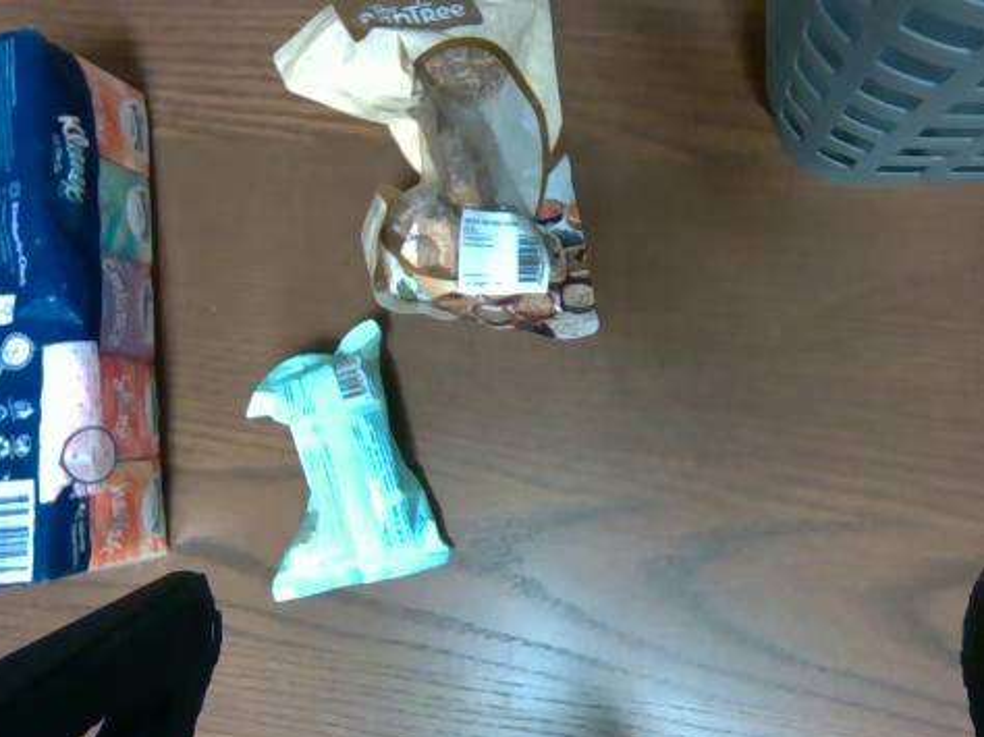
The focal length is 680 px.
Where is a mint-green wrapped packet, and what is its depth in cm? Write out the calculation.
Location: (347, 476)
Endpoints: (308, 353), (365, 581)
Size in the image = √((365 − 308)² + (581 − 353)²) = 235 px
Actual size ≈ 11.7 cm
Depth = focal length × actual size / size in the image = 680 × 11.7 / 235 = 33.9 cm
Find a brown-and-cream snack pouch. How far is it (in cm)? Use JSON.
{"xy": [472, 187], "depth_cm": 32.8}
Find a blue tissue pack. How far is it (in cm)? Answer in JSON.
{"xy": [50, 312], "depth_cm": 31.6}
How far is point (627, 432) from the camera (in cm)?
34.9
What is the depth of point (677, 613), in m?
0.339
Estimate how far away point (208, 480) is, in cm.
37.1
